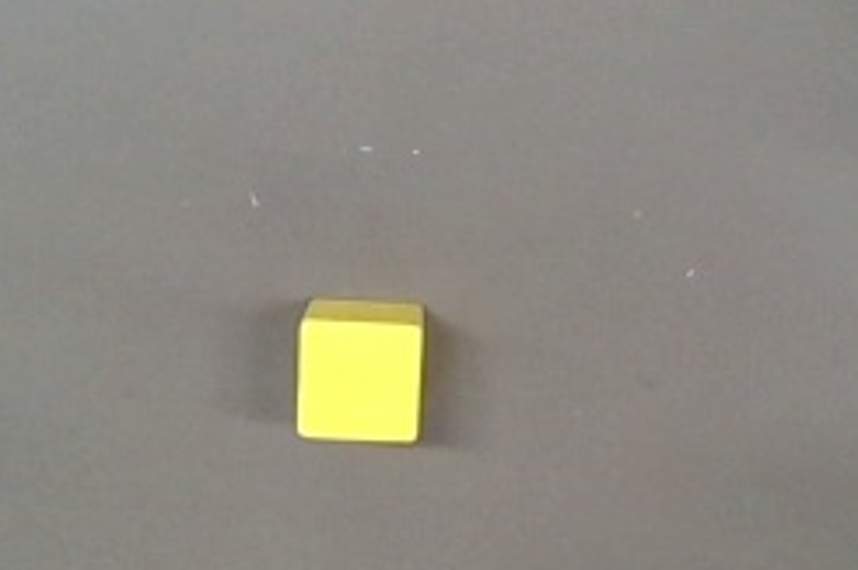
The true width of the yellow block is 0.053 m.
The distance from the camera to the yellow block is 0.556 m.
